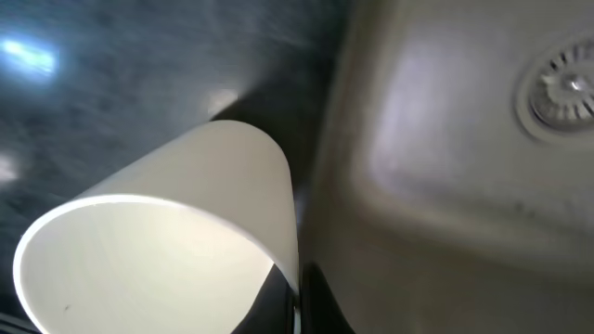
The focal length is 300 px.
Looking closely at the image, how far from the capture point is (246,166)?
10.0 cm

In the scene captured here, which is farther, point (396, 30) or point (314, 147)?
point (314, 147)

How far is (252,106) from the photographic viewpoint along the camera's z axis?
5.63 inches

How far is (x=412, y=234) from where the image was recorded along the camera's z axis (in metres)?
0.158

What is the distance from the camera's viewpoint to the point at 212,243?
0.128 metres

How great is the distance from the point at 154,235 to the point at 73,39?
0.106 m

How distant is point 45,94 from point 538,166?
0.802ft

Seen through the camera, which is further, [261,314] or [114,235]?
[114,235]

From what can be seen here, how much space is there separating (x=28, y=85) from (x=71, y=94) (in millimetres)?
25

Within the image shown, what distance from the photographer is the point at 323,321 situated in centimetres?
6.4

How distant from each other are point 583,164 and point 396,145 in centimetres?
7.7

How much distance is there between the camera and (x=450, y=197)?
0.477 feet

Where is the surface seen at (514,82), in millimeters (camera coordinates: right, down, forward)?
(87, -35, 119)

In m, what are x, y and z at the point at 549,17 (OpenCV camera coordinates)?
(0.091, -0.055, 0.108)

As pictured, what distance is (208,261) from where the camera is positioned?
0.122 meters

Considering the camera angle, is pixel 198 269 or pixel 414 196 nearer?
pixel 198 269

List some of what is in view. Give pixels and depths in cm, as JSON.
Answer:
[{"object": "cream cup", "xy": [177, 223], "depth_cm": 12.3}]

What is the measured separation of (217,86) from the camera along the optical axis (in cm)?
14.2
